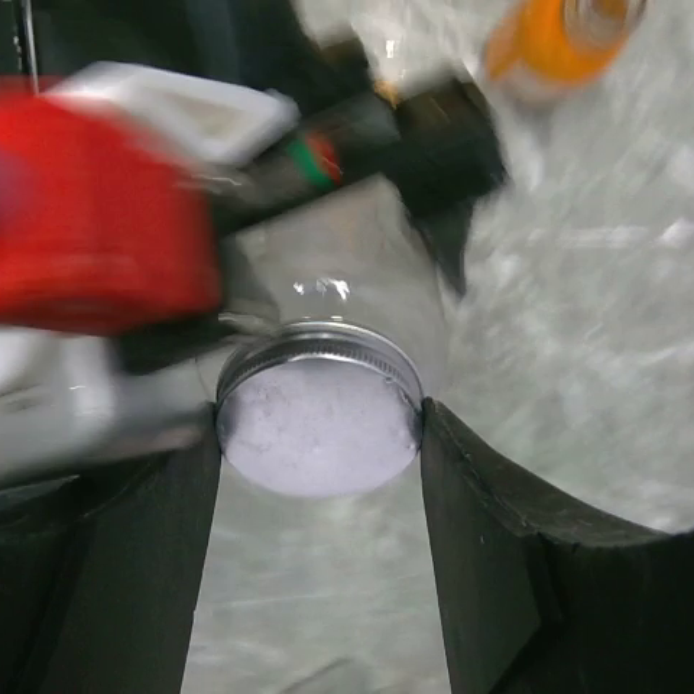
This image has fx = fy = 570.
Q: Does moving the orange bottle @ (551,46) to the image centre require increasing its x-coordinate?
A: no
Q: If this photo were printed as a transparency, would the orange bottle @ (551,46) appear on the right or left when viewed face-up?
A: right
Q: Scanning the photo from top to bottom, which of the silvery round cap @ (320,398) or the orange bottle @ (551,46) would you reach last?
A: the silvery round cap
